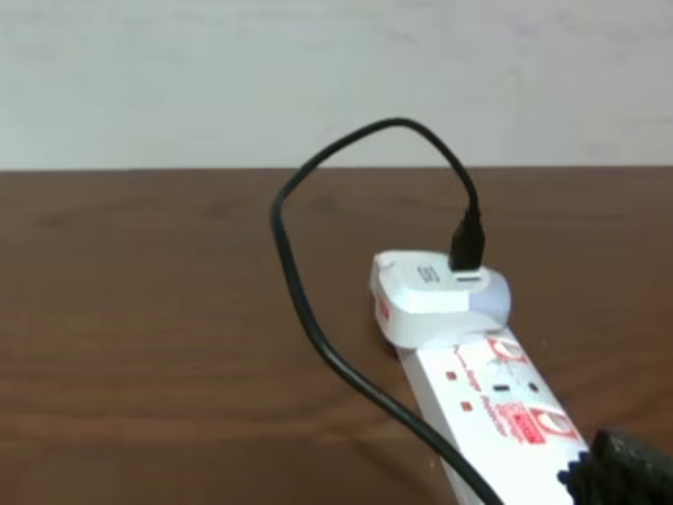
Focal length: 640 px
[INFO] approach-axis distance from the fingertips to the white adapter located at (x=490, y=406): 6.9 inches
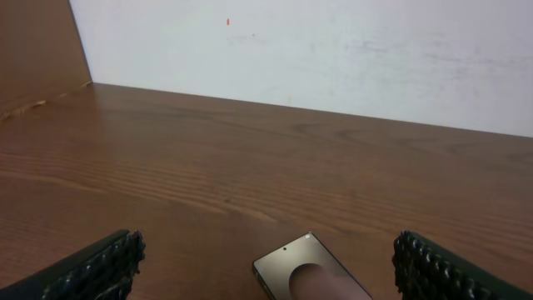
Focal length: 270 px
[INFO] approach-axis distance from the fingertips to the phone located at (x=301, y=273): 4.1 inches
